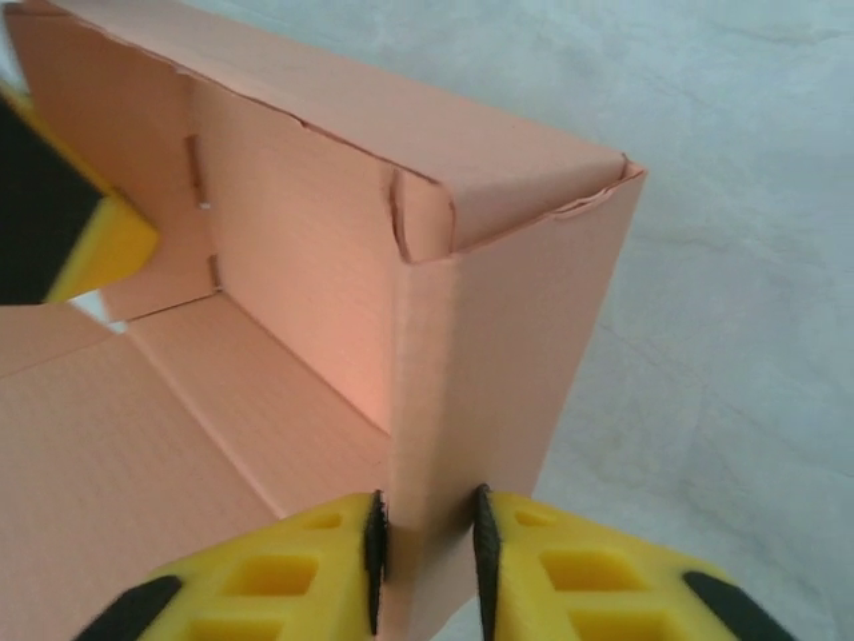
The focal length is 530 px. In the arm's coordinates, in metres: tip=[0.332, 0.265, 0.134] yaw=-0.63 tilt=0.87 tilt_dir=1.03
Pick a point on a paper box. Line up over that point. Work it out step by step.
Paper box: at (360, 290)
Spot straight below the gripper: (429, 520)
Offset right in the picture: about -0.024 m
Offset up in the picture: about 0.068 m
Picture right, in the arm's axes = (cos(yaw), sin(yaw)) = (cos(-0.63), sin(-0.63)) = (0.808, -0.589)
Picture up, in the arm's axes = (-sin(yaw), cos(yaw)) = (0.589, 0.808)
Move = offset right * picture right + offset up * picture up = -0.024 * (0.808, -0.589) + 0.068 * (0.589, 0.808) = (0.021, 0.069) m
Goal = tip + move = (0.332, 0.265) + (0.021, 0.069) = (0.353, 0.334) m
Length of the move = sqrt(0.021^2 + 0.069^2) = 0.072 m
Lined up to begin with (within 0.02 m)? 0.072 >= 0.02, so no
